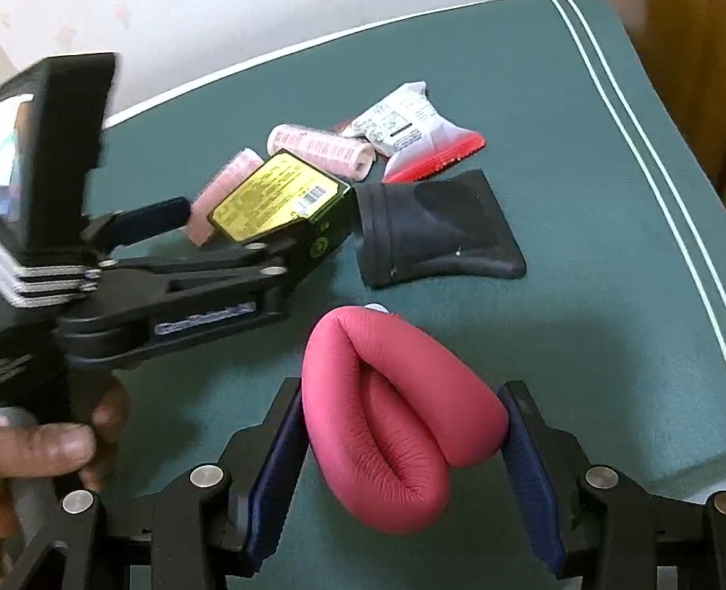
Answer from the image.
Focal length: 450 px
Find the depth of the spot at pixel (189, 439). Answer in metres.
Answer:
Approx. 0.202 m.
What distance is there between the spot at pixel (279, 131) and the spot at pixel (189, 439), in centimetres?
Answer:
Approx. 18.8 cm.
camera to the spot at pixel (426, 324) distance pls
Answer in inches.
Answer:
Approx. 7.8 in.
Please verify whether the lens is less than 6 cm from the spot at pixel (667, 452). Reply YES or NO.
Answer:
NO.
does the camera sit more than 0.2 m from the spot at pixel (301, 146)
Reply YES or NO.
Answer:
YES.
